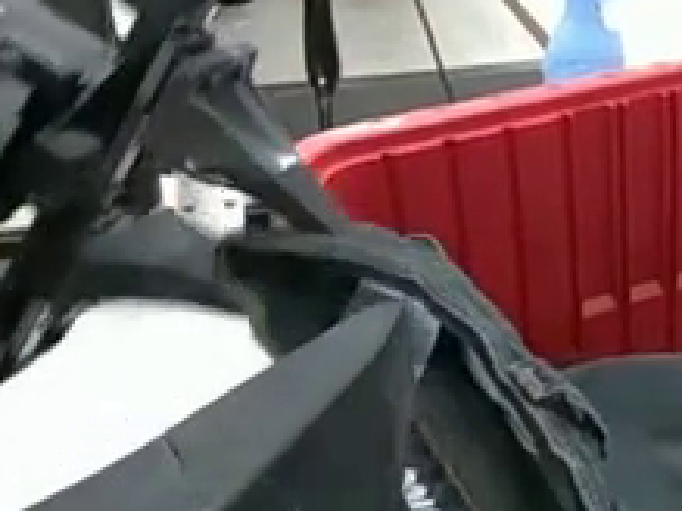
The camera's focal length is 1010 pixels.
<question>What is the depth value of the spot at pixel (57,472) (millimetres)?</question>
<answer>663 mm</answer>
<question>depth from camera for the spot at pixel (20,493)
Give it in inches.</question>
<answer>25.6 in</answer>
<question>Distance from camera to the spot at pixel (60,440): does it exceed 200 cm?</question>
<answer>nope</answer>
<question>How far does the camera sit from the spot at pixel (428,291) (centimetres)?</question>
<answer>31.8 cm</answer>
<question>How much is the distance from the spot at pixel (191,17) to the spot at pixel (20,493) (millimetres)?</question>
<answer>408 mm</answer>
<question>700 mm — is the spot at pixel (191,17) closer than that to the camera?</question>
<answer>yep</answer>
